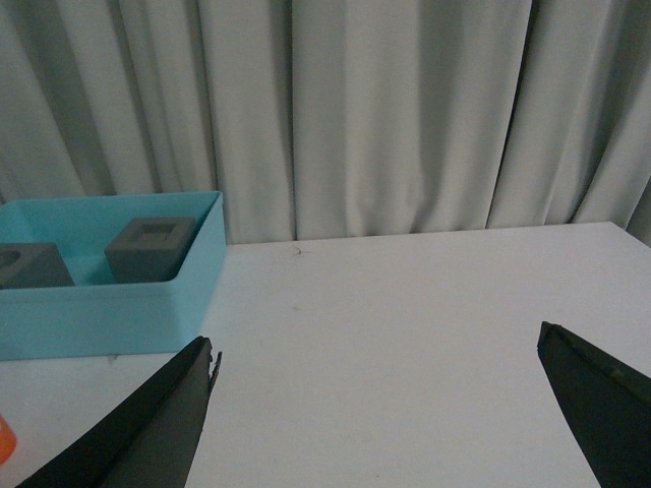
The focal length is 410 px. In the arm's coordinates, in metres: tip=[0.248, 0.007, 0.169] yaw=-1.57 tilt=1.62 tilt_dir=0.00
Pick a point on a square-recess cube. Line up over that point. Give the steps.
Square-recess cube: at (148, 253)
Where the gripper would land: below the image
Gap right in the image ≈ -0.230 m
Gap up in the image ≈ 0.352 m
Image right, in the arm's axes = (cos(yaw), sin(yaw)) = (cos(-1.57), sin(-1.57)) = (0.001, -1.000)
Image up, in the arm's axes = (-sin(yaw), cos(yaw)) = (1.000, 0.001)
Move = gap right * image right + gap up * image up = -0.230 * (0.001, -1.000) + 0.352 * (1.000, 0.001) = (0.352, 0.230) m
Goal = tip + move = (0.248, 0.007) + (0.352, 0.230) = (0.600, 0.237) m
Distance to move = sqrt(0.352^2 + 0.230^2) = 0.420 m
Lined up already (within 0.02 m)? 0.420 >= 0.02, so no
